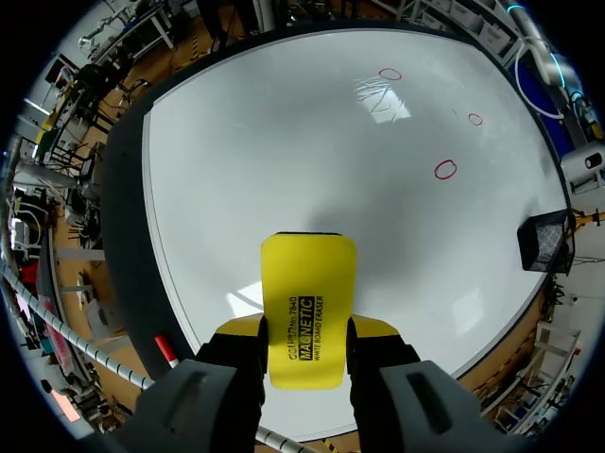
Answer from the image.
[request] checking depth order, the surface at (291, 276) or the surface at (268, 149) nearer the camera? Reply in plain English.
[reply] Weighing the surface at (291, 276) against the surface at (268, 149) for camera distance, the nearer is the surface at (291, 276).
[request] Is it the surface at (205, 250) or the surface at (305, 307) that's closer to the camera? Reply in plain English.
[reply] In the depth comparison of the surface at (205, 250) and the surface at (305, 307), the closer one is the surface at (305, 307).
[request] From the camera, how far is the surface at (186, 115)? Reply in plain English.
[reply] In camera coordinates, the surface at (186, 115) has a depth of 21.0 cm.
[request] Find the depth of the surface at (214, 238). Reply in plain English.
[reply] The distance between the lens and the surface at (214, 238) is 19.0 cm.
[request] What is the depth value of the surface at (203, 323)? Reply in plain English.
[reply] The range from the camera to the surface at (203, 323) is 18.2 cm.
